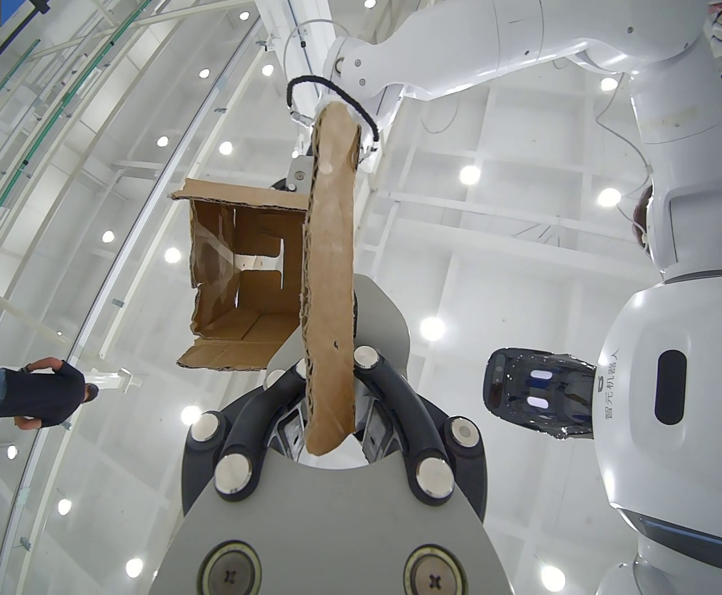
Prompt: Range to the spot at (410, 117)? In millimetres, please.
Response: ~4129 millimetres

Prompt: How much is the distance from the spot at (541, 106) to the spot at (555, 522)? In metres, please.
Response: ~5.432 metres

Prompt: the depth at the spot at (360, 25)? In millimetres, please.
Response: ~3921 millimetres

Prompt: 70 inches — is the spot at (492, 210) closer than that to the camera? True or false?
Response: false

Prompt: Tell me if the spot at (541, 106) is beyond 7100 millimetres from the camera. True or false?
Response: false

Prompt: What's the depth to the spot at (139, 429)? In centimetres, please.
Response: ~391.7 centimetres

